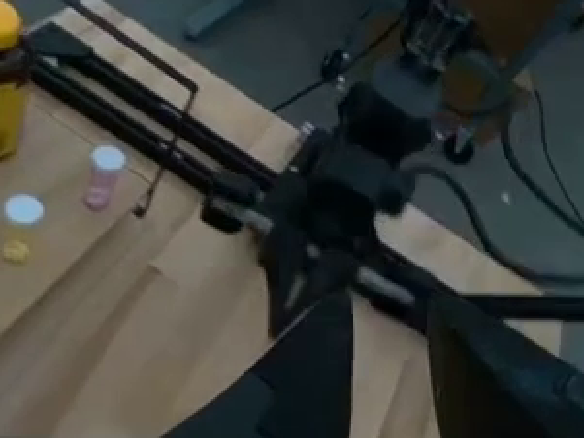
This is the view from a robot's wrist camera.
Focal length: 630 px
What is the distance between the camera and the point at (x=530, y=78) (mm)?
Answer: Roughly 2687mm from the viewpoint.
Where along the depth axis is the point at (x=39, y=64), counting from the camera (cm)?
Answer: Its depth is about 70.4cm.
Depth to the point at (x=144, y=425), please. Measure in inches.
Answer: The camera is 20.9in from the point at (x=144, y=425).
